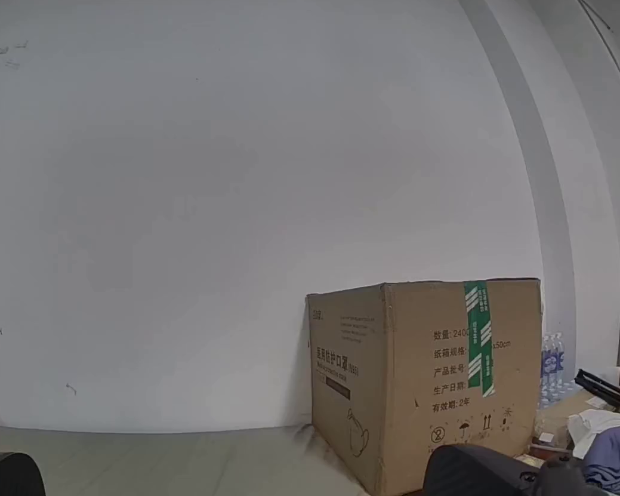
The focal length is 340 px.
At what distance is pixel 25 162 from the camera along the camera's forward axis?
1.064 m

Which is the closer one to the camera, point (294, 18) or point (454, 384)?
point (454, 384)

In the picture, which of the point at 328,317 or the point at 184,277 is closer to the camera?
the point at 328,317

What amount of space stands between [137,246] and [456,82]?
1.906 meters

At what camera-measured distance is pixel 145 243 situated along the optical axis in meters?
1.160

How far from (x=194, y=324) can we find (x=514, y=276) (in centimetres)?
160.7

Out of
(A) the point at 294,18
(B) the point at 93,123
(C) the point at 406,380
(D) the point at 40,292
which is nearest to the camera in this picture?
(C) the point at 406,380

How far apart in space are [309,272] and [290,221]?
210 mm

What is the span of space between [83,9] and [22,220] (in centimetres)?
123.0

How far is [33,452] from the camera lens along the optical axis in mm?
672

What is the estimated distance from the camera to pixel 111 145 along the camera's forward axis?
1.187 meters

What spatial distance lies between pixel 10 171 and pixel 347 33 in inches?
70.07

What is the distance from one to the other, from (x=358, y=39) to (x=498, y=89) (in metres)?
0.998

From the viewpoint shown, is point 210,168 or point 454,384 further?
point 210,168

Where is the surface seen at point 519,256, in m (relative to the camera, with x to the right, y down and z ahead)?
(1.164, 0.013, 1.685)

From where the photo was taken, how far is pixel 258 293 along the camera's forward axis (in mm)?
1249

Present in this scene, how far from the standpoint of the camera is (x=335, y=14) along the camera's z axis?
1.646 m

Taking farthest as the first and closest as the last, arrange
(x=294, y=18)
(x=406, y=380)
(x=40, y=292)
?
(x=294, y=18)
(x=40, y=292)
(x=406, y=380)

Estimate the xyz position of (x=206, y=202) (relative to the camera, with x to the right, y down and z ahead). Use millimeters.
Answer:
(-391, -180, 1255)

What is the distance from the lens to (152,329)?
1110 millimetres

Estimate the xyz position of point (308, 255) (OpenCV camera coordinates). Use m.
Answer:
(-0.006, 0.030, 1.330)

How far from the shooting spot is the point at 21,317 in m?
0.955

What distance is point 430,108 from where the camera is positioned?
166.6cm
